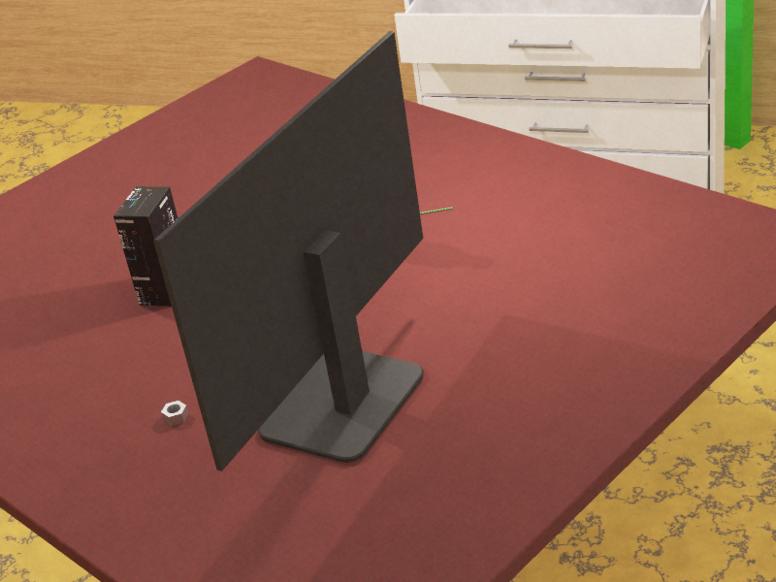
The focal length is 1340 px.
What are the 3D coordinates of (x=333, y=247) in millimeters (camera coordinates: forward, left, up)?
(1749, 72, 57)

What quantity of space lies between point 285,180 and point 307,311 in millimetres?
196

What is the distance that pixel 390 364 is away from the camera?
195.7 cm

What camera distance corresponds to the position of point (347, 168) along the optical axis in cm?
179.9

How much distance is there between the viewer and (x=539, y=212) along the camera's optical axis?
2263 mm

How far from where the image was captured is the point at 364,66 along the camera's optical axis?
5.875 feet

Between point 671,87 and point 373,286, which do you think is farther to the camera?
point 671,87

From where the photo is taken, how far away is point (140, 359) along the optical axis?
2.069m

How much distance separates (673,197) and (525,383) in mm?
538

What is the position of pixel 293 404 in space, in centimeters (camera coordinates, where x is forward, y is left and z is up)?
(191.1, 13.5, -16.2)

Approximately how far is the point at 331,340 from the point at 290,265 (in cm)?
14.4

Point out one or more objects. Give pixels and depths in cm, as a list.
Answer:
- monitor (301, 273): 174.0 cm

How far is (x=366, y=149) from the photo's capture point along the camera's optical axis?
1835 millimetres

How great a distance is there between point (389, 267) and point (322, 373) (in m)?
0.185

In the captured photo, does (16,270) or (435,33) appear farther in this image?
(435,33)

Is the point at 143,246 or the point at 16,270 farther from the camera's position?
the point at 16,270

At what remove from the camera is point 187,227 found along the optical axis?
1507mm

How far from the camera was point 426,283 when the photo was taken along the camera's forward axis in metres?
2.134
